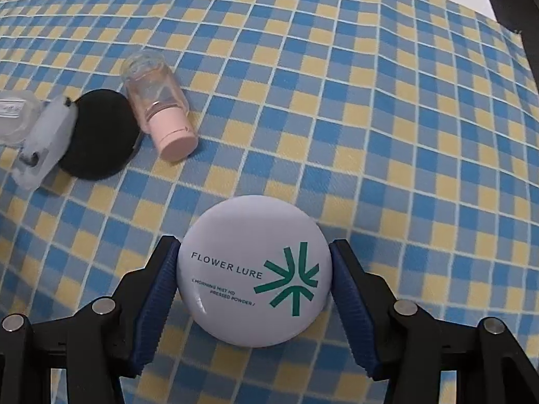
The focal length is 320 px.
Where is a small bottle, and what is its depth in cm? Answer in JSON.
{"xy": [155, 96], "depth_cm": 15.6}
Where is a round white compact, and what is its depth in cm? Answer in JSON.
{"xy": [253, 260], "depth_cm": 10.5}
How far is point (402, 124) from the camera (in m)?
0.16
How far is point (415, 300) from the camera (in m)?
0.13
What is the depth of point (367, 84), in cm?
17.5
